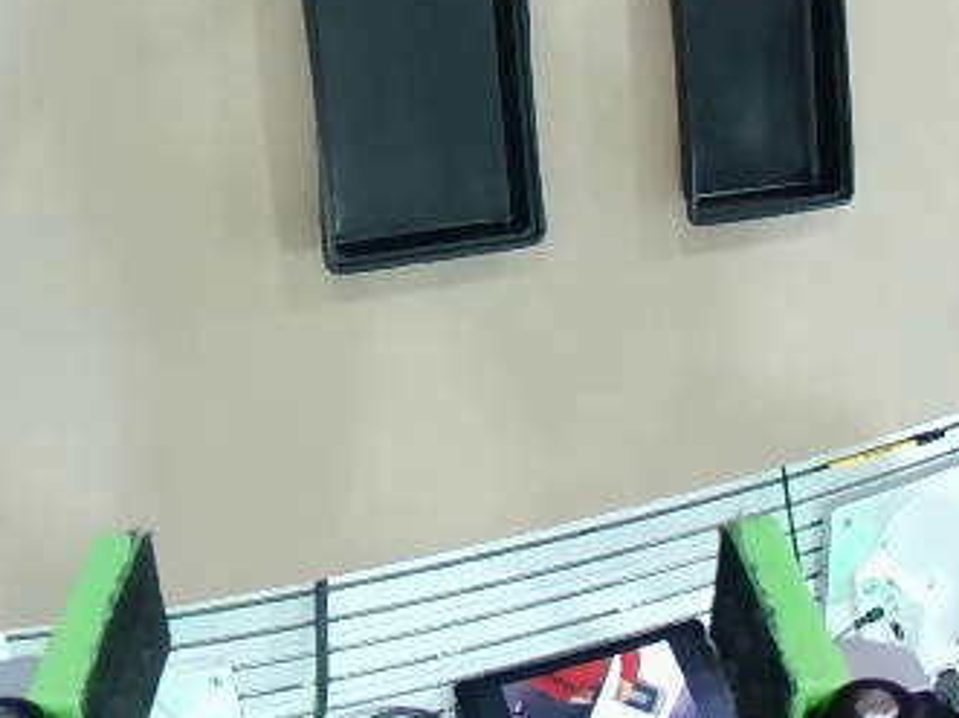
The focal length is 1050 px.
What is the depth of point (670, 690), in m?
0.86
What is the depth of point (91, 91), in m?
0.58
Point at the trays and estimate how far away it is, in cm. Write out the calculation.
Pixel: (424, 99)
Edge pixels: (318, 112), (531, 92)
Size in the image = sqrt((531 - 318)**2 + (112 - 92)**2) = 214 px
Real size ~ 13.0 cm
Distance from the camera = focal length * real size / size in the image = 1050 * 13.0 / 214 = 63.8 cm
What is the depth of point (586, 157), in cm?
67.7
